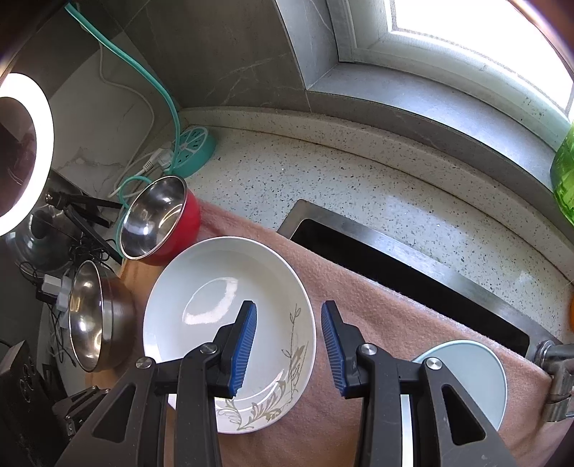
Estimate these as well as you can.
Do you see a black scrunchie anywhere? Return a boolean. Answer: false
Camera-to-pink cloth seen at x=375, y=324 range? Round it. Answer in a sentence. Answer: The camera's distance to the pink cloth seen at x=375, y=324 comes out to 17 cm.
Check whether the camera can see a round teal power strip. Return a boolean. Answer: true
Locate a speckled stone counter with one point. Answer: x=322, y=179
